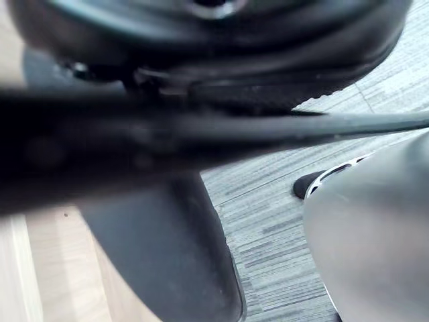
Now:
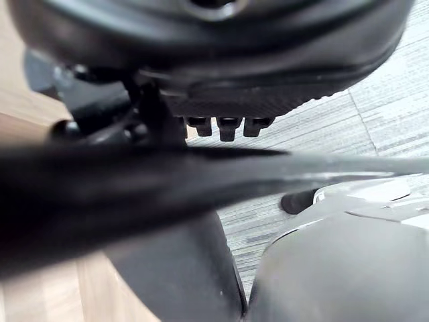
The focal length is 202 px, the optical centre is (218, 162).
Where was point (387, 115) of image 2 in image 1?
[388, 90]
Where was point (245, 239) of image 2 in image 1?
[261, 230]
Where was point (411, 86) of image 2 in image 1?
[409, 57]
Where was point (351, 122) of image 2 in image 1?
[353, 101]
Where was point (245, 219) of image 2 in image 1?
[259, 210]
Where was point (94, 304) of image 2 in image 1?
[121, 311]
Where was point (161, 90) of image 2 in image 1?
on the gripper
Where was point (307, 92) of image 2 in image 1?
on the gripper
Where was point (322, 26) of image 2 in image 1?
on the gripper
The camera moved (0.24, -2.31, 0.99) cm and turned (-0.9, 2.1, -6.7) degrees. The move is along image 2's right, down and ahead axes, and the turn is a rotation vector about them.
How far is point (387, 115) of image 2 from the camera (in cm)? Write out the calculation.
Same point in image 1: (388, 90)
Lens distortion: small
Corrected for the turn = (388, 90) rotated by (0.9, -2.1, 6.7) degrees = (384, 108)
Disparity in y = 108 - 115 = -7 px, too small to triangulate
Estimated depth ≈ 53.0 cm
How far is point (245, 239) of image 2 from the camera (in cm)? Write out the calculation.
Same point in image 1: (261, 230)
Lens distortion: small
Corrected for the turn = (261, 230) rotated by (0.9, -2.1, 6.7) degrees = (245, 230)
Disparity in y = 230 - 239 = -9 px, too small to triangulate
Estimated depth ≈ 59.7 cm
